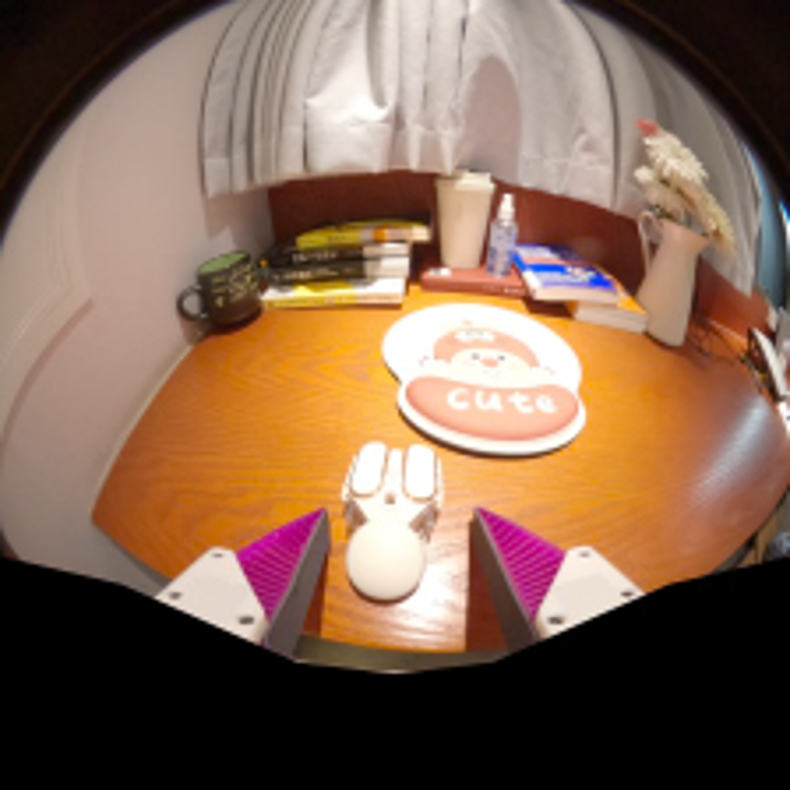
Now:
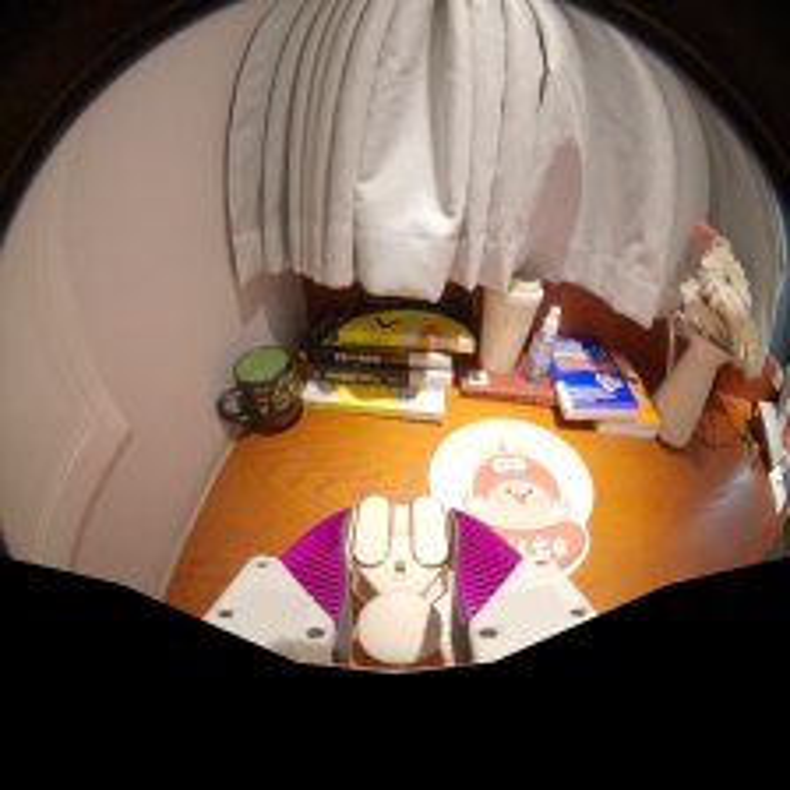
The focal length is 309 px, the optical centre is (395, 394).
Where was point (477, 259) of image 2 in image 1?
[416, 144]
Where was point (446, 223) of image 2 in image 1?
[379, 111]
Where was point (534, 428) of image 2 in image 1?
[503, 311]
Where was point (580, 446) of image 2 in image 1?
[557, 327]
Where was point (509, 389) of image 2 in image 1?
[473, 279]
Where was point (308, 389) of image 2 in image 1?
[268, 293]
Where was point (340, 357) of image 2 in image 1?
[298, 258]
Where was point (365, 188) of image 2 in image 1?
[312, 101]
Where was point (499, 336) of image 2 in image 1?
[455, 226]
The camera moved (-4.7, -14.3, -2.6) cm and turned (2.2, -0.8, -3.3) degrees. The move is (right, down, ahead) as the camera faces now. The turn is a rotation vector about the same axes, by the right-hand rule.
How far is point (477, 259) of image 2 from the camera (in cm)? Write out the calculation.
Same point in image 1: (416, 144)
Lens distortion: too large to triangulate
Depth by eye ≈ 32.4 cm
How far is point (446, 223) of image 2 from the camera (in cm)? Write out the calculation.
Same point in image 1: (379, 111)
Lens distortion: too large to triangulate
Depth by eye ≈ 27.4 cm
